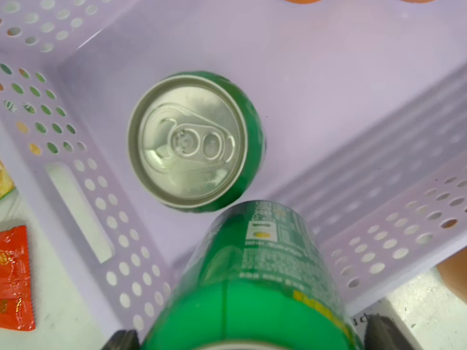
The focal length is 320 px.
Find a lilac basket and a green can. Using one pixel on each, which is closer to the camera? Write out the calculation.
Lilac basket: at (435, 111), depth ≈ 22.8 cm
Green can: at (194, 142), depth ≈ 13.9 cm
Depths: 13.9 < 22.8
Closer: green can
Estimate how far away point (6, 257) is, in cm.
26.2
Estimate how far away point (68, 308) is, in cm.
26.9
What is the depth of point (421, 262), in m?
0.165
